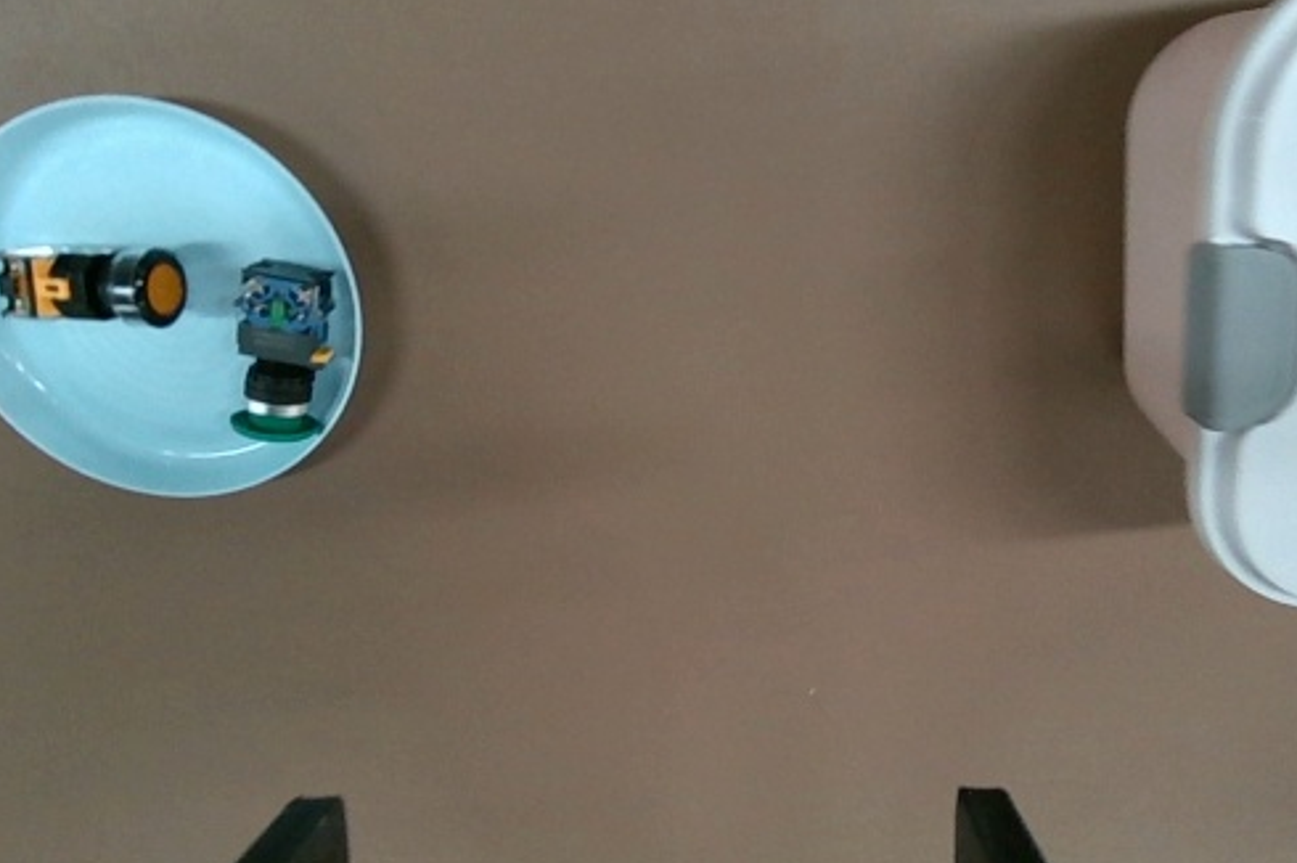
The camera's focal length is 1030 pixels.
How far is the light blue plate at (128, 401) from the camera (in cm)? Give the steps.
Real span ≈ 17.7 cm
Edges: (15, 428), (279, 164)
Span in the image = √((279 − 15)² + (428 − 164)²) = 373 px
Distance = focal length × real span ÷ span in the image = 1030 × 17.7 ÷ 373 = 48.9 cm
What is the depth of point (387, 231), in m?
0.466
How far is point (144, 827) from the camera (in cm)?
57.9
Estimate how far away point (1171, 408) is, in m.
0.388
